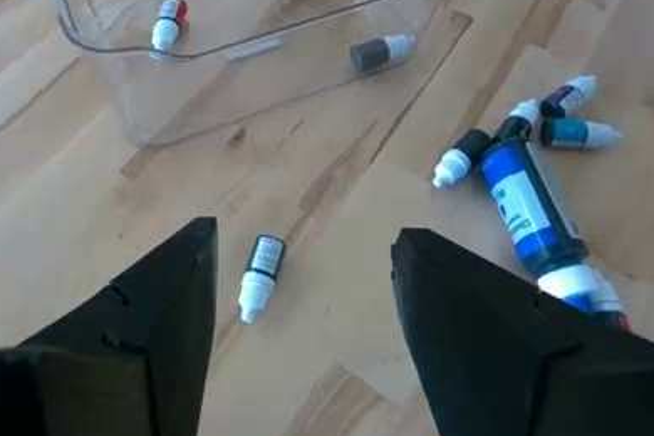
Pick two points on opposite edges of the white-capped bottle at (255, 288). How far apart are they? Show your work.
True size ≈ 5.1 cm
Endpoints: (245, 323), (273, 235)
Size in pixels = √((273 - 245)² + (323 - 235)²) = 92 px
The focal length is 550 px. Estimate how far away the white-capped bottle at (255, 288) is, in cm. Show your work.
Distance = focal length × true size / size in pixels = 550 × 5.1 / 92 = 30.5 cm
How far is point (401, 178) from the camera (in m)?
0.353
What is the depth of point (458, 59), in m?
0.407
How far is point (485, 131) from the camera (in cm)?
37.1
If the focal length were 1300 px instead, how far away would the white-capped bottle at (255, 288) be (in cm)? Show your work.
Distance = focal length × true size / size in pixels = 1300 × 5.1 / 92 = 72.1 cm
